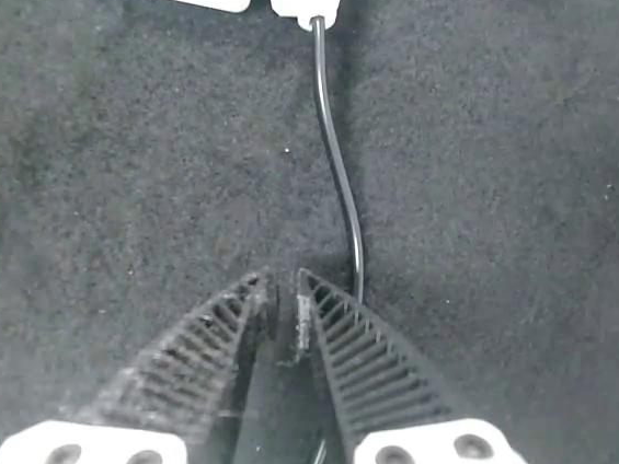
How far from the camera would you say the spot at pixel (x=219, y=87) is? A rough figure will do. 143 millimetres
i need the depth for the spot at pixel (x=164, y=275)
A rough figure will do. 140 millimetres
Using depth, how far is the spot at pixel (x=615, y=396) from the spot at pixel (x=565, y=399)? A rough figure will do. 15 millimetres
